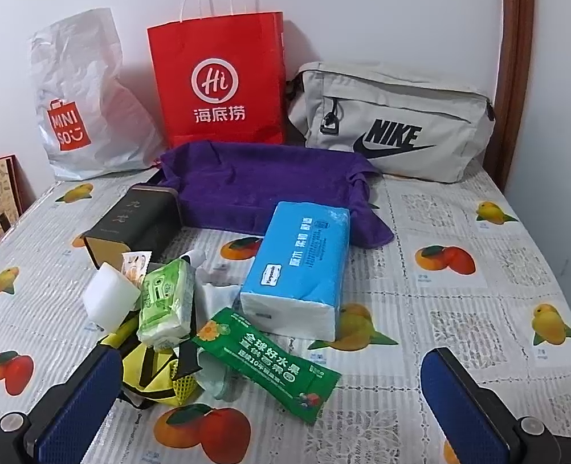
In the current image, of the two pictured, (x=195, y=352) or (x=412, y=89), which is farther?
(x=412, y=89)

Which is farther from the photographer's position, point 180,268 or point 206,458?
point 180,268

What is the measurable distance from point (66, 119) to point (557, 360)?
2.663ft

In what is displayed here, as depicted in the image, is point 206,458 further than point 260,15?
No

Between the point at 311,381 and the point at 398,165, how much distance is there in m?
0.422

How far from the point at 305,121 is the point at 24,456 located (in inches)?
25.08

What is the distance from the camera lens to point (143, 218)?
0.402 m

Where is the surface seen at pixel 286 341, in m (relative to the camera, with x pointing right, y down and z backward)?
(0.002, 0.107, -0.332)

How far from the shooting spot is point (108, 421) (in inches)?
10.01

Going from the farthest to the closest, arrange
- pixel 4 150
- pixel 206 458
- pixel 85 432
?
pixel 4 150, pixel 206 458, pixel 85 432

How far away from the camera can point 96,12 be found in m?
0.447

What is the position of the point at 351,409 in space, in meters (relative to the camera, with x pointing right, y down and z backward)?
(0.058, 0.152, -0.270)

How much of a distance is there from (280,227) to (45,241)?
0.395 meters

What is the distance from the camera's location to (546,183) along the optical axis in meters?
0.565

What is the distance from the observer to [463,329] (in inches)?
13.03

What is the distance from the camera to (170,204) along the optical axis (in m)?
0.443

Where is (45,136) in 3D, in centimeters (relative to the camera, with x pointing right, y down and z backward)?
(-48.5, -20.1, -57.3)

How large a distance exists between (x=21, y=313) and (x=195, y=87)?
1.549 ft

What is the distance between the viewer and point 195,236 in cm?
47.2

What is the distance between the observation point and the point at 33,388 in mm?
270

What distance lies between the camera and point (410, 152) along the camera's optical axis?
56.5 cm

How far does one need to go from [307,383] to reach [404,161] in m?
0.429

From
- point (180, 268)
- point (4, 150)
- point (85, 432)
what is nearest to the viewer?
point (85, 432)
